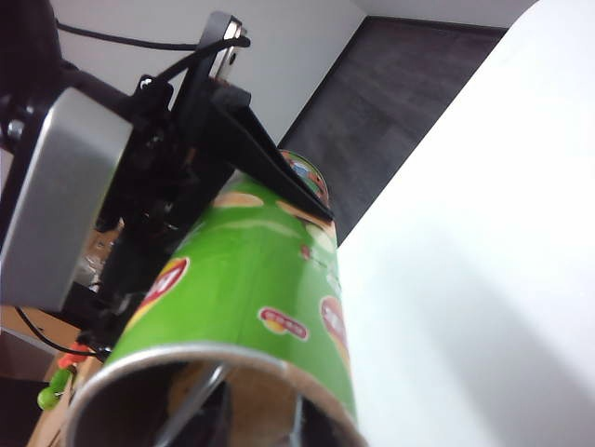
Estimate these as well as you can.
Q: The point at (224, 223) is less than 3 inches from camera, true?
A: Nope.
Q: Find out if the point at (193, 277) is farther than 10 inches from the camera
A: Nope.
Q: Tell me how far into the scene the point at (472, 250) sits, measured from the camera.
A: Approximately 14.9 inches.
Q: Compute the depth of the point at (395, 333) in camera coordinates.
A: 16.1 inches.
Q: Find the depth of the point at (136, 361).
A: It's about 4.1 inches away.
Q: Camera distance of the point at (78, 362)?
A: 58.8 inches or so.
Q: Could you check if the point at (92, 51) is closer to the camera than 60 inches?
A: Nope.
